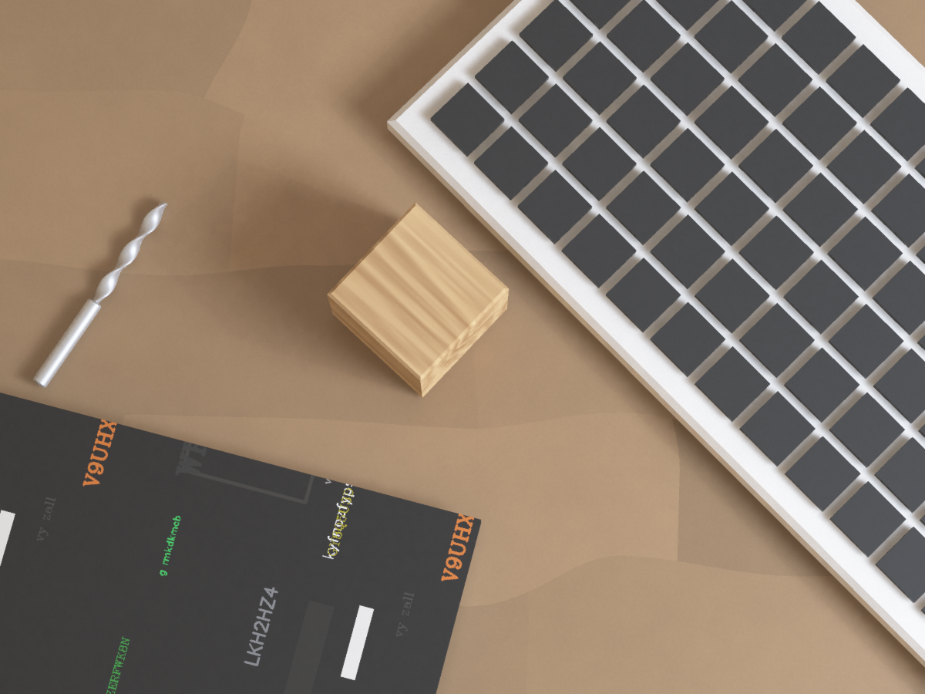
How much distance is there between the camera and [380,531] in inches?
32.71

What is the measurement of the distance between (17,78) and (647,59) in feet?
0.644

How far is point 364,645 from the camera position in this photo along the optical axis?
826 mm

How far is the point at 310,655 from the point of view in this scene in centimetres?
82.5

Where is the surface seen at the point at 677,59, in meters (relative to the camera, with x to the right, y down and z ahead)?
(0.066, -0.088, 0.845)

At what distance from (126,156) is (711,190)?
181 mm

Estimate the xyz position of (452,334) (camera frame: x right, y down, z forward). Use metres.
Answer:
(-0.003, -0.004, 0.811)

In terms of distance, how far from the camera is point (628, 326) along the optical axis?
836 mm

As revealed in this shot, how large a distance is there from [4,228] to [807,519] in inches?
10.31

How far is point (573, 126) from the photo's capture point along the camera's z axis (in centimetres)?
84.2

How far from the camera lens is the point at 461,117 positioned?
843 millimetres

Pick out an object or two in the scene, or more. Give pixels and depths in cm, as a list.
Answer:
- cube (418, 299): 81.3 cm

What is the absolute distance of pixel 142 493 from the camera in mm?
833

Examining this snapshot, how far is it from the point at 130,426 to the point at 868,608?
0.756 ft

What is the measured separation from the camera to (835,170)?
84.0cm
